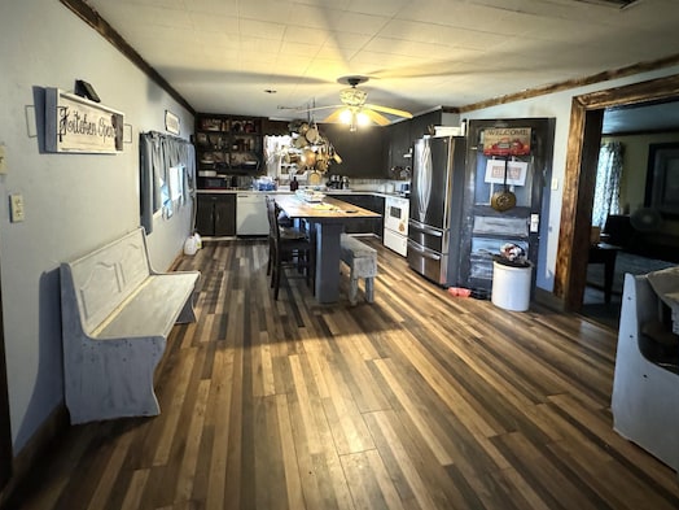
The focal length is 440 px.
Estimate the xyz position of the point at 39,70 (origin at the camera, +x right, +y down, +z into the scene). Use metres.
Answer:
(-1.36, -0.83, 1.96)

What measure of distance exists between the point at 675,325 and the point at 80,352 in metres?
2.74

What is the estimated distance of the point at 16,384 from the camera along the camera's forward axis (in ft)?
5.85

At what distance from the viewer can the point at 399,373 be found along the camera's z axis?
2.93 m

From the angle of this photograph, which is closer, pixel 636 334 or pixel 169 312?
pixel 636 334

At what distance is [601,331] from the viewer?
3.82m

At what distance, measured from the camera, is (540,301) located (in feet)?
15.2

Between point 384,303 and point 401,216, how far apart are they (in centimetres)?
259

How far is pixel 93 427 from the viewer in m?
2.21

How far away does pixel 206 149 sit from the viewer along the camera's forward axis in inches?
312

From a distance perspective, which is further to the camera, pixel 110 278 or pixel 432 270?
pixel 432 270

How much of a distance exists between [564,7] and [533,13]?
16 cm

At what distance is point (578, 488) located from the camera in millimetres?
1896

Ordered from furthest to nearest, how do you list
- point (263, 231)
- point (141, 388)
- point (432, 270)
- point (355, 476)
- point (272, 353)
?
1. point (263, 231)
2. point (432, 270)
3. point (272, 353)
4. point (141, 388)
5. point (355, 476)

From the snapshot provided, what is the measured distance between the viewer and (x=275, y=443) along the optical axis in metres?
2.14

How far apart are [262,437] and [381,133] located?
7.16 meters

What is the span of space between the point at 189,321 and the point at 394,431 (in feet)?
6.98

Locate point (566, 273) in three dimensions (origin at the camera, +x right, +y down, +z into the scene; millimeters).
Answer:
(2187, 175, 4288)

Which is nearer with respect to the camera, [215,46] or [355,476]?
[355,476]

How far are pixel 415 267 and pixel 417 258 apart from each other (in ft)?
0.54

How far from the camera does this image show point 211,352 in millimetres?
3151

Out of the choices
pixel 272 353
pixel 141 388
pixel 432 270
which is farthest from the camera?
pixel 432 270

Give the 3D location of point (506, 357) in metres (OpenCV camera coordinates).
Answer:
(1.21, 0.74, 3.23)
